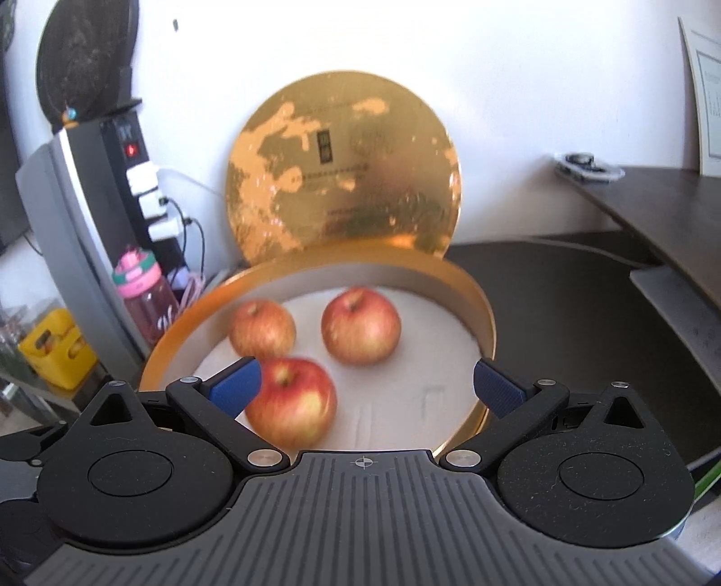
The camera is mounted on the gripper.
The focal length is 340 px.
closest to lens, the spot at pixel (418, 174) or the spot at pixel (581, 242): The spot at pixel (418, 174)
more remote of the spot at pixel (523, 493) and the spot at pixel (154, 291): The spot at pixel (154, 291)
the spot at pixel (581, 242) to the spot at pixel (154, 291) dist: 67 centimetres
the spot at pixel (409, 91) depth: 40 centimetres
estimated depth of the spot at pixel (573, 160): 44 centimetres
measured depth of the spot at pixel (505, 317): 40 centimetres
